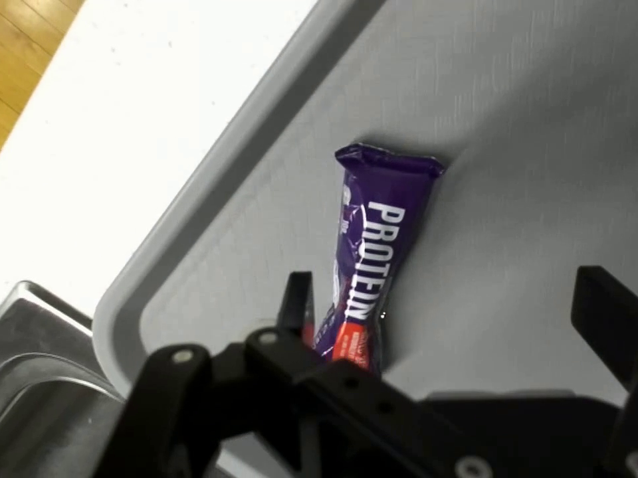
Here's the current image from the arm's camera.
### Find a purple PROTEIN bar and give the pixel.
column 381, row 225

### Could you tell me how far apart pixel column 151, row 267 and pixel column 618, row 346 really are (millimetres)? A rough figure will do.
215 mm

